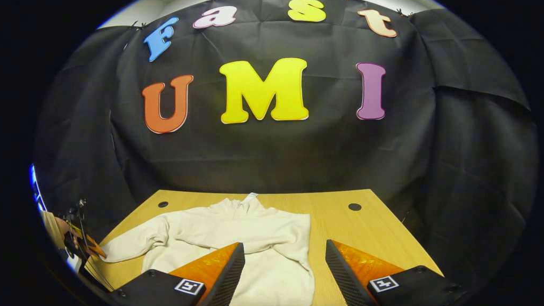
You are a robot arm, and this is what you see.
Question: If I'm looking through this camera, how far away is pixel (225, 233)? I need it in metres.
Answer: ~0.472 m

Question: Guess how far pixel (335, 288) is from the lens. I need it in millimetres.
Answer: ~247 mm

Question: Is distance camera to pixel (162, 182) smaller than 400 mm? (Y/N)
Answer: N

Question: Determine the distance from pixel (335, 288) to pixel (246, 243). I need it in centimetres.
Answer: ~27.6 cm

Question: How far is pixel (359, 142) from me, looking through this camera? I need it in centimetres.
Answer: ~69.2 cm

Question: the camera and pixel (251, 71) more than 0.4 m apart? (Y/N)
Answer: Y

